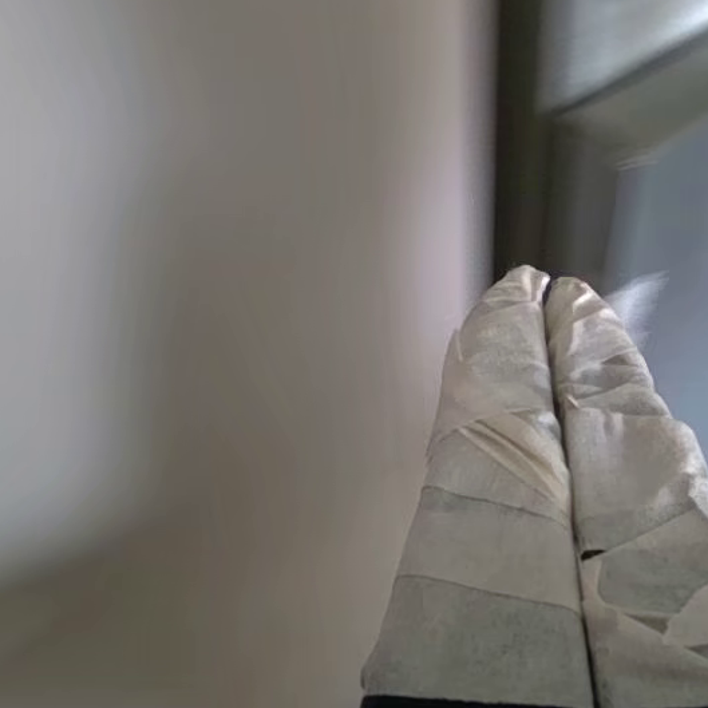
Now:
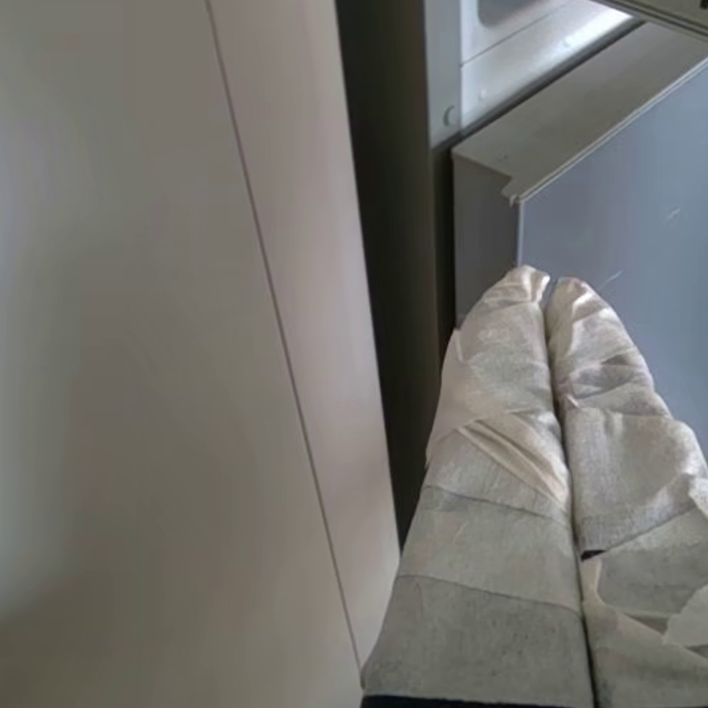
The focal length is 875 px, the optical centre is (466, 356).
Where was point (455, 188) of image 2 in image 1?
[556, 155]
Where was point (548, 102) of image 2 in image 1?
[658, 80]
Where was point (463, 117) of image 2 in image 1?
[570, 88]
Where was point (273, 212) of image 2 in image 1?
[391, 166]
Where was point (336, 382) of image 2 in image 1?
[430, 341]
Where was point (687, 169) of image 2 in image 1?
out of view
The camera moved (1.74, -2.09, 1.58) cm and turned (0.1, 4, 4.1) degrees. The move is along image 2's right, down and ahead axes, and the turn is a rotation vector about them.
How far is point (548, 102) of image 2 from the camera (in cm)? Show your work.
Match in image 1: (658, 80)
Lens distortion: small
Corrected for the turn = (658, 80) rotated by (-0.1, -4, -4.1) degrees = (575, 74)
Disparity in y = 74 - 102 = -28 px
Pixels from centre = 74 - 356 = -282 px
Depth = (focal length * move down - pixels from centre * move ahead) / disparity = (875 * (-2.09) - (-282) * 1.58) / (-28) = (-1828.75 - (-445.56)) / (-28) = -1383.19 / (-28) = 49.4 cm
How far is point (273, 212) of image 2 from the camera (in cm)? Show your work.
Match in image 1: (391, 166)
Lens distortion: small
Corrected for the turn = (391, 166) rotated by (-0.1, -4, -4.1) degrees = (316, 174)
Disparity in x = 316 - 273 = 43 px
Pixels from centre = 316 - 466 = -150 px
Depth = (focal length * move right - pixels from centre * move ahead) / disparity = (875 * 1.74 - (-150) * 1.58) / 43 = (1522.5 - (-237)) / 43 = 1759.5 / 43 = 40.9 cm
